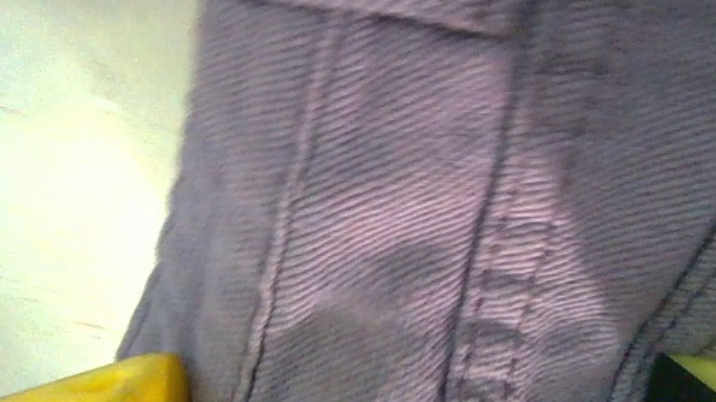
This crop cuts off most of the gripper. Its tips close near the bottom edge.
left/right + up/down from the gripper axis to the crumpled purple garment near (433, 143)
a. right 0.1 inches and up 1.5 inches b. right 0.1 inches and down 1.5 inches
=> a
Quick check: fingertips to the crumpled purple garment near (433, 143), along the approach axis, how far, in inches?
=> 0.6 inches
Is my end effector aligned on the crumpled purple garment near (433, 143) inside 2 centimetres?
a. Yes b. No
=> b
